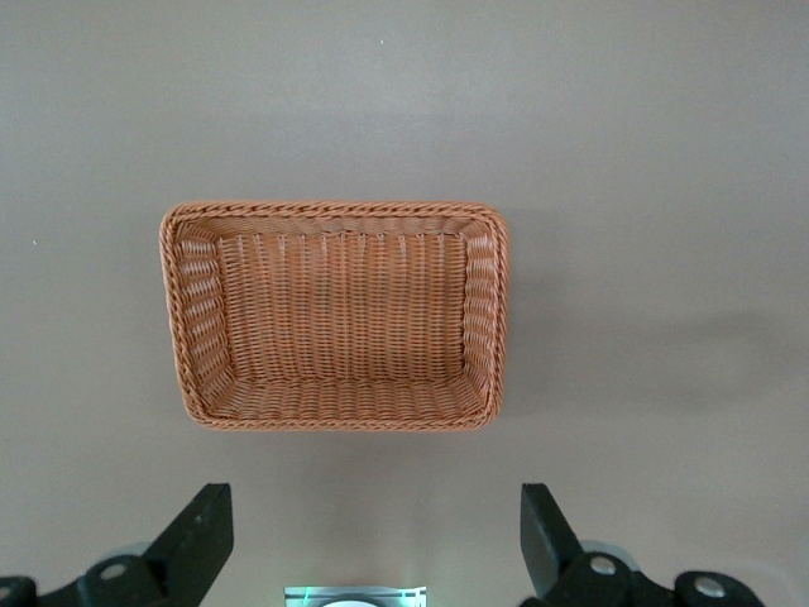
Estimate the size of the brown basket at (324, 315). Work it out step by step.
Physical size: about 34.1 cm
Opposite edges: (170, 315), (504, 315)
Apparent size = 504 - 170 = 334 px
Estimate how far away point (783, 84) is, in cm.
50.3
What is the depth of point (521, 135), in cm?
51.3
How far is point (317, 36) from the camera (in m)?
0.486
